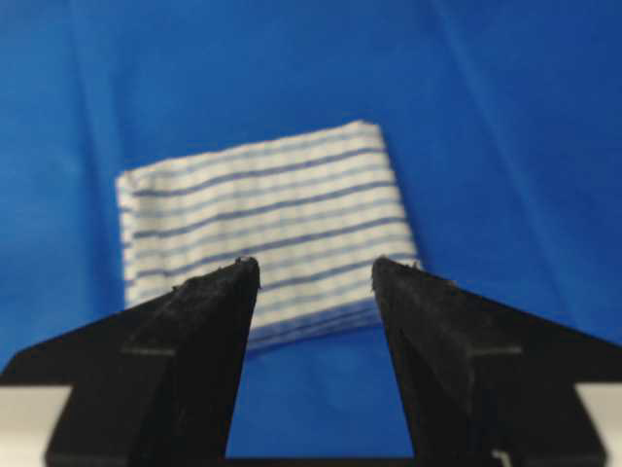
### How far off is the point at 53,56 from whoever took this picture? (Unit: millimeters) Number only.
479

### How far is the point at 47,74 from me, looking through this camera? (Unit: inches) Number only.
18.6

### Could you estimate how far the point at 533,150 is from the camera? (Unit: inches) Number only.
17.1

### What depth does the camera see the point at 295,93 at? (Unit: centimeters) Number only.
46.0

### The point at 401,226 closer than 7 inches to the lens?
No

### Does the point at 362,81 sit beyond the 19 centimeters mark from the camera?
Yes

